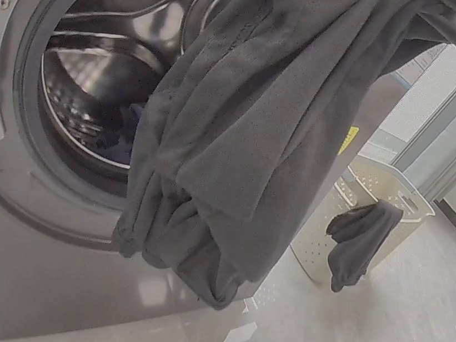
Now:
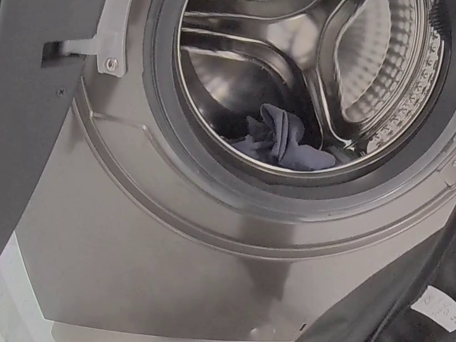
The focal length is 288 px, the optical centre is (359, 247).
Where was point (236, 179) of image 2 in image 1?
[112, 195]
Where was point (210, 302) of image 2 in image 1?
[113, 293]
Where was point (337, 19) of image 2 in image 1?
[201, 4]
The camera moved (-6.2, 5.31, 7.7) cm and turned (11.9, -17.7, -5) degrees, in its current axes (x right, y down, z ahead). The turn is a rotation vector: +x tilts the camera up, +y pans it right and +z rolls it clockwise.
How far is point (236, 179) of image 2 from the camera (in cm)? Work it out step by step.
Same point in image 1: (112, 195)
Lens distortion: too large to triangulate
Depth by eye ~ 27.5 cm
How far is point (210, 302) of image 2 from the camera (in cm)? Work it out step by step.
Same point in image 1: (113, 293)
Lens distortion: too large to triangulate
Depth by eye ~ 38.5 cm
